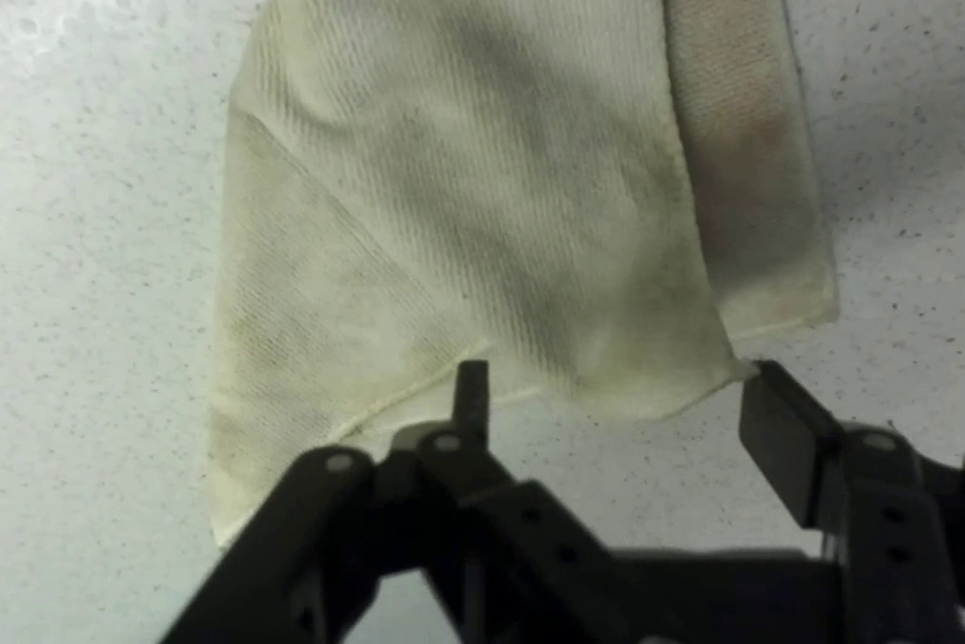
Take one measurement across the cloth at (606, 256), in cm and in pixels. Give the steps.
True span ≈ 20.9 cm
Edge pixels: (222, 256), (829, 256)
Span in pixels = 829 - 222 = 607 px
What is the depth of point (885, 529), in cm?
9.1
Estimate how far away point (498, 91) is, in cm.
19.7
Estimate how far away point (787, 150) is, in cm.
21.7
